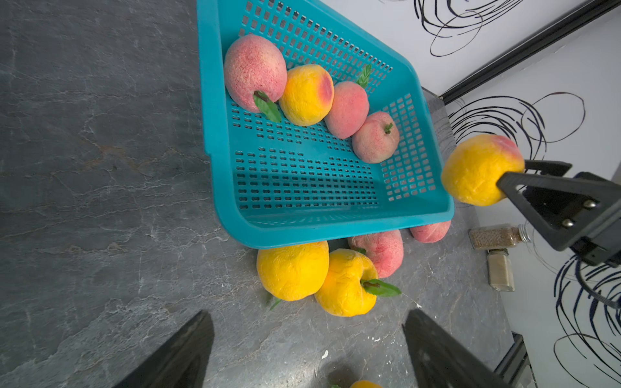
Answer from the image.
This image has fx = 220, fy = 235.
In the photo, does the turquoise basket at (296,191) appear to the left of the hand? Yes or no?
Yes
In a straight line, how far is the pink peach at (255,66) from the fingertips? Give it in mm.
227 mm
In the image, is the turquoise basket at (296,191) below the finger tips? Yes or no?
No
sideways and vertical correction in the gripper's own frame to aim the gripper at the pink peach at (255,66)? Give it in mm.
Left: 55 mm, then up: 99 mm
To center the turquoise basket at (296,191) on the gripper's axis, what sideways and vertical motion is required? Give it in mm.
Left: 17 mm, then down: 44 mm
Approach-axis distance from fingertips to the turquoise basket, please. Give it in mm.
212 mm
